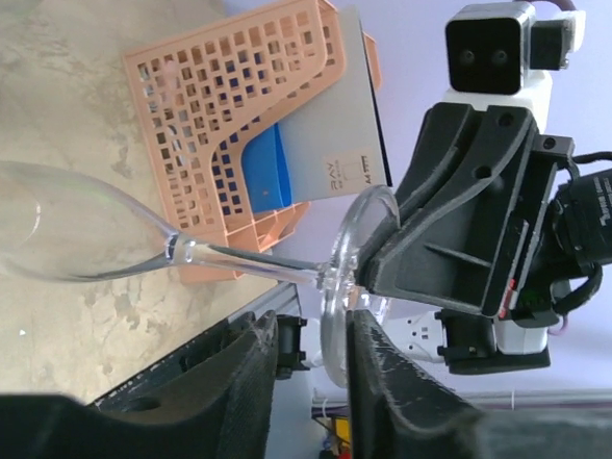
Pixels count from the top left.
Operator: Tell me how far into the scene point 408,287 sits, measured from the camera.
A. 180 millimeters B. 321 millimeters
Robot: A. 180 millimeters
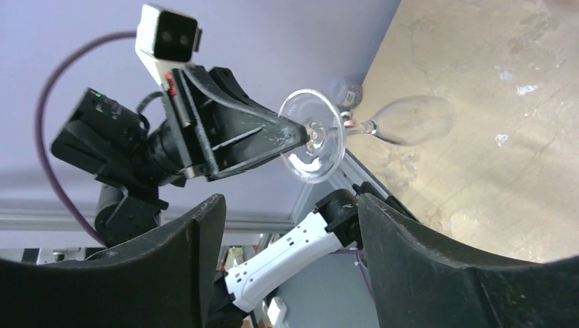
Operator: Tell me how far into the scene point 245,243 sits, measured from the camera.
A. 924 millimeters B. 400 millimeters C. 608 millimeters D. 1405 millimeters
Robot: A. 924 millimeters
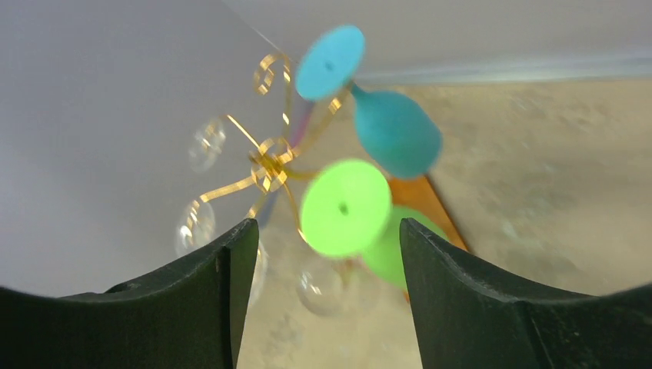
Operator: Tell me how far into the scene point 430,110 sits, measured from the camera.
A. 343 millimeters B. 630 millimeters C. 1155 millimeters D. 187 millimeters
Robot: B. 630 millimeters
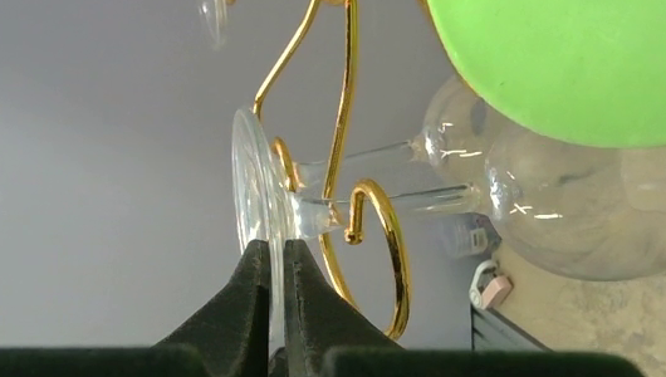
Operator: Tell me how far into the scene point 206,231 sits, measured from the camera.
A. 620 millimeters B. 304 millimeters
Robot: A. 620 millimeters
